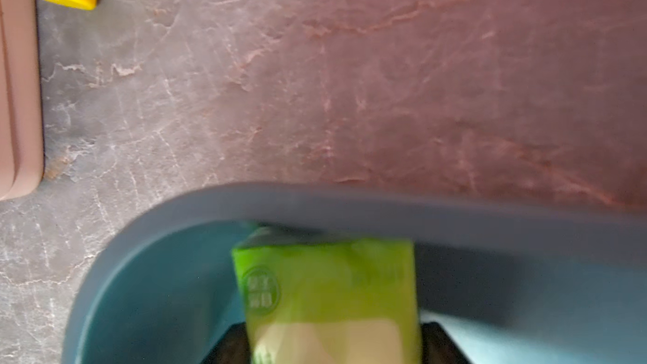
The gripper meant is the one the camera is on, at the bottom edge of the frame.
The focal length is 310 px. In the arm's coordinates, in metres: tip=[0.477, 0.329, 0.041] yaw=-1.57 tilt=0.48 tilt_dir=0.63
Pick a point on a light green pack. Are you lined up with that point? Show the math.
Light green pack: pixel (327, 291)
Where the gripper would land: (331, 343)
Offset right in the image ≈ 0.002 m
Offset up in the image ≈ 0.020 m
Image right, in the arm's axes = (cos(yaw), sin(yaw)) = (cos(-1.57), sin(-1.57)) = (0.001, -1.000)
Image up, in the arm's axes = (-sin(yaw), cos(yaw)) = (1.000, 0.001)
Move = offset right × image right + offset up × image up = 0.002 × (0.001, -1.000) + 0.020 × (1.000, 0.001) = (0.020, -0.002) m
Target = tip + move = (0.477, 0.329) + (0.020, -0.002) = (0.497, 0.327) m
Length of the move = √(0.020² + (-0.002)²) = 0.02010 m
Lined up (within 0.02 m)? 0.02010 ≥ 0.02, so no
